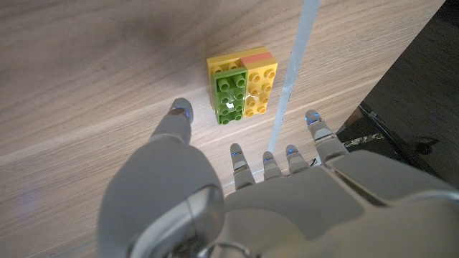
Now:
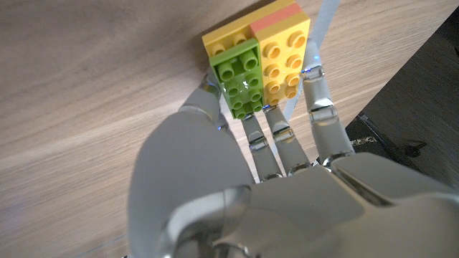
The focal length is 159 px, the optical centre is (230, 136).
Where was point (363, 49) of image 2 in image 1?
[350, 44]
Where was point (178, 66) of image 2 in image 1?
[179, 64]
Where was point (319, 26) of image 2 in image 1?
[303, 25]
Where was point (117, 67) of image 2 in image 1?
[128, 66]
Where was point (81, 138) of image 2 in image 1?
[99, 127]
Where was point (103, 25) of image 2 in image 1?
[118, 32]
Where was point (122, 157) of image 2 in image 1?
[132, 145]
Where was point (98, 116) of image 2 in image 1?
[113, 107]
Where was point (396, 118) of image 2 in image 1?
[406, 114]
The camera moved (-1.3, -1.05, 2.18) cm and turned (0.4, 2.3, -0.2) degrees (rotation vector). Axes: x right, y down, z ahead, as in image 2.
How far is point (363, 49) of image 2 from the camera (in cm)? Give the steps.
In image 1: (350, 44)
Lens distortion: small, but non-square pixels can throw off triangulation
Depth ≈ 19.8 cm
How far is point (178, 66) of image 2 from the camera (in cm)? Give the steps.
In image 1: (179, 64)
Lens distortion: small, but non-square pixels can throw off triangulation
Depth ≈ 12.8 cm
